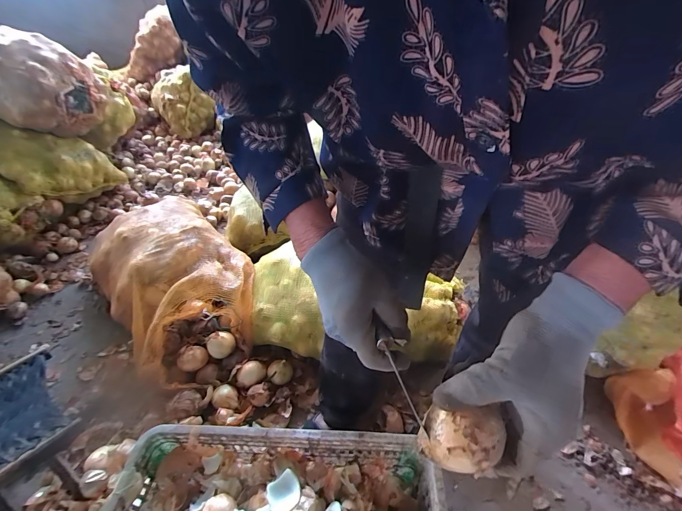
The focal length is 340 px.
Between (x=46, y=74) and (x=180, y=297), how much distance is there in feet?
3.871

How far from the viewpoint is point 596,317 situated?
245 mm

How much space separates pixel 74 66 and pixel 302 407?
1658 millimetres

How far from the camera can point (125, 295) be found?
38.24 inches

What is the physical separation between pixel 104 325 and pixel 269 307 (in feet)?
1.908

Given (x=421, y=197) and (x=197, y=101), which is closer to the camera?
(x=421, y=197)

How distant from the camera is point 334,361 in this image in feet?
2.235

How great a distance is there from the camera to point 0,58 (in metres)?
1.334

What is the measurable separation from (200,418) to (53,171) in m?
1.177

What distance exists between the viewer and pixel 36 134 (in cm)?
150.7

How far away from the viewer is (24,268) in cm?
116.7

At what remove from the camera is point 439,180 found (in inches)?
13.92

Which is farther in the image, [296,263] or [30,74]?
[30,74]

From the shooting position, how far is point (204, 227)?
3.714 ft

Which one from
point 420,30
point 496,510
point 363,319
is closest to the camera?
point 420,30

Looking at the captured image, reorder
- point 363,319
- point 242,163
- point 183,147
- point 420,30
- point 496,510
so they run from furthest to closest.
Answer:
point 183,147, point 496,510, point 242,163, point 363,319, point 420,30

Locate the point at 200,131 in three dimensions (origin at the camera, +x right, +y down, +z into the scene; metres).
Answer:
(-0.872, -0.770, 2.092)

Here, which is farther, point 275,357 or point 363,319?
point 275,357

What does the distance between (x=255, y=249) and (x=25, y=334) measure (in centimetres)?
72.8

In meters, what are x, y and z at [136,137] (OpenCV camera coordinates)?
(-1.277, -0.735, 2.104)

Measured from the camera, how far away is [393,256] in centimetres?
42.7

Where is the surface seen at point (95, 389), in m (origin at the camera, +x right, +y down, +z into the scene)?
(-0.646, 0.354, 0.887)

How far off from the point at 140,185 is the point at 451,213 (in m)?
1.788
